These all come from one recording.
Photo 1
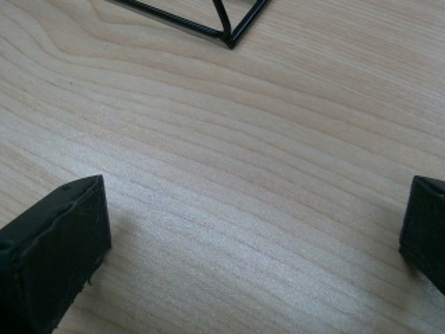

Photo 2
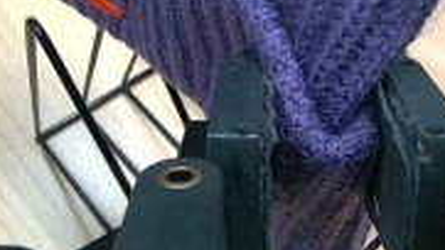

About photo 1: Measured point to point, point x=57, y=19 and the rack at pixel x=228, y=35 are 8 cm apart.
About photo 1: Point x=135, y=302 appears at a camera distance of 9 cm.
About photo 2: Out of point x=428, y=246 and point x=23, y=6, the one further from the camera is point x=23, y=6.
